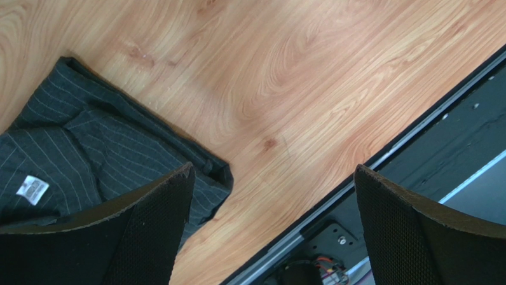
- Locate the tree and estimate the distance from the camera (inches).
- not in the image
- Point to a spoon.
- can't see any spoon
